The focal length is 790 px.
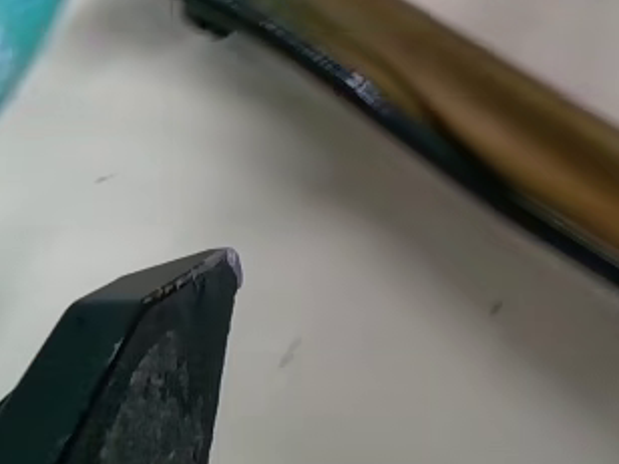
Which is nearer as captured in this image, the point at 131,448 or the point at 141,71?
the point at 131,448

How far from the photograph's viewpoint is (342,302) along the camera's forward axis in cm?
18.8

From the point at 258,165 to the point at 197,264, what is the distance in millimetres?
111

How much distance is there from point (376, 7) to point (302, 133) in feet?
0.13

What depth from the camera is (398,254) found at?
0.20m

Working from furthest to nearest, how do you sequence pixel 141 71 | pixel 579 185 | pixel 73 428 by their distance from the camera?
pixel 141 71
pixel 579 185
pixel 73 428

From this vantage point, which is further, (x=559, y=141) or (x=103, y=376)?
(x=559, y=141)

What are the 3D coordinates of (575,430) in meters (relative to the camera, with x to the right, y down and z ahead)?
(0.062, 0.047, 0.180)

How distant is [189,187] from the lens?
0.20m

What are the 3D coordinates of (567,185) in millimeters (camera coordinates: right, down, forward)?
(59, -11, 177)

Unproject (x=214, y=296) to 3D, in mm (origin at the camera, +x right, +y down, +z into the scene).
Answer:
(-11, 8, 97)

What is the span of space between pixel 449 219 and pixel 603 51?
104mm

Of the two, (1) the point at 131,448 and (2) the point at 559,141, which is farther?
(2) the point at 559,141

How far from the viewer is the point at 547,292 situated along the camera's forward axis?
0.650ft

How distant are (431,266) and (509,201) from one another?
2.7 cm

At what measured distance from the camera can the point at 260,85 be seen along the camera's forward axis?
21.8cm

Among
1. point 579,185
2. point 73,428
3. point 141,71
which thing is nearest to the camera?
point 73,428

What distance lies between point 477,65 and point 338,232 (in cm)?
5.3

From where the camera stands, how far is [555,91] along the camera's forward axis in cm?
18.6

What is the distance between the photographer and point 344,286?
0.19m

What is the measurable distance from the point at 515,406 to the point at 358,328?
41 millimetres

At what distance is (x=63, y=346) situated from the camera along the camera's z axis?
2.86 inches

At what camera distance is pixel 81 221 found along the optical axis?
189 millimetres
